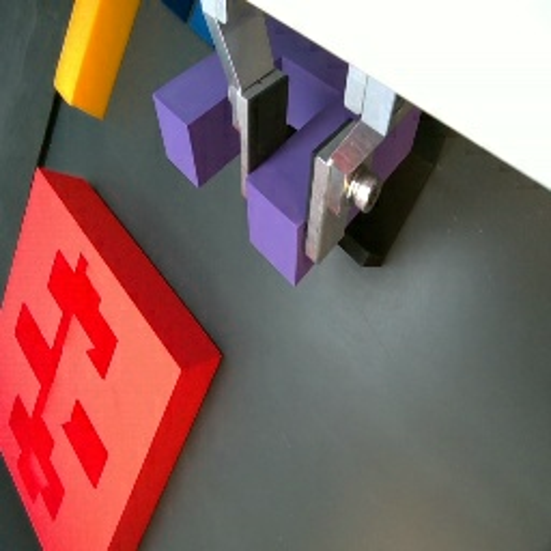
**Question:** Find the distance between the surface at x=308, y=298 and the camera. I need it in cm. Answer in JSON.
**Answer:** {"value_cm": 25.0}

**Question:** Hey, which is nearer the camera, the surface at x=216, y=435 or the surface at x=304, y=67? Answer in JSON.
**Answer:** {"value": "surface at x=304, y=67"}

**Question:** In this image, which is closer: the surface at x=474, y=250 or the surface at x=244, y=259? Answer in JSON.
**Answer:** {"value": "surface at x=474, y=250"}

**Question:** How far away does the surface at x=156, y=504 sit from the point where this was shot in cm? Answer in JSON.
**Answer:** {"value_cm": 32.4}

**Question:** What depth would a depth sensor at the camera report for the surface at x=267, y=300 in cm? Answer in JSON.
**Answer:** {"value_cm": 26.7}

